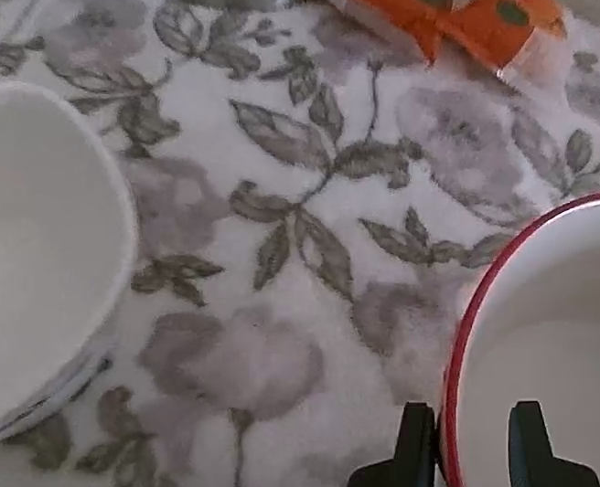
Between pixel [463, 68] and pixel [569, 475], which is nearer the lens? Pixel [569, 475] and pixel [463, 68] differ in depth, and the closer of them is pixel [569, 475].
Between pixel [182, 453] and pixel [412, 195], which is nearer the lens? Pixel [412, 195] and pixel [182, 453] differ in depth, and the closer of them is pixel [182, 453].
i need the depth for pixel [497, 125] The distance from the camera to pixel [497, 125] is 29 centimeters.
Compute the depth of pixel [367, 111] in camera coordinates. Relative to the camera, pixel [367, 111] sits at a depth of 28 centimeters.
